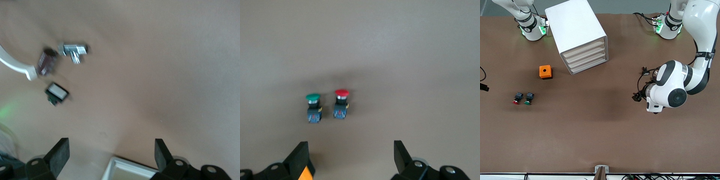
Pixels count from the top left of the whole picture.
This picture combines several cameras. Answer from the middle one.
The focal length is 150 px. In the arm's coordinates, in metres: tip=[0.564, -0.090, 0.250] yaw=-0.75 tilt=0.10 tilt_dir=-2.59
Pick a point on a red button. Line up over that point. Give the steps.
Red button: pixel (341, 103)
Where the gripper would land: (358, 92)
Gap right in the picture ≈ -0.046 m
Gap up in the picture ≈ -0.025 m
Picture right, in the arm's axes = (cos(yaw), sin(yaw)) = (cos(-0.75), sin(-0.75)) = (0.732, -0.682)
Picture up, in the arm's axes = (-sin(yaw), cos(yaw)) = (0.682, 0.732)
Move = gap right × picture right + gap up × picture up = -0.046 × (0.732, -0.682) + (-0.025) × (0.682, 0.732) = (-0.051, 0.013) m
New position = tip + move = (0.564, -0.090) + (-0.051, 0.013) = (0.513, -0.077) m
Distance to move = √((-0.051)² + 0.013²) = 0.053 m
Already lined up (within 0.02 m)? 0.053 ≥ 0.02, so no
